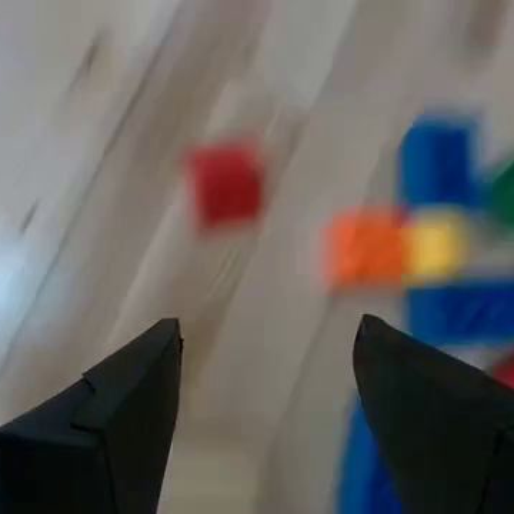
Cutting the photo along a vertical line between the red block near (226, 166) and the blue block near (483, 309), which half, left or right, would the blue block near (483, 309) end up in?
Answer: right
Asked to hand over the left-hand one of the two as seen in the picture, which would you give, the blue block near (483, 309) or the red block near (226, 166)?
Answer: the red block
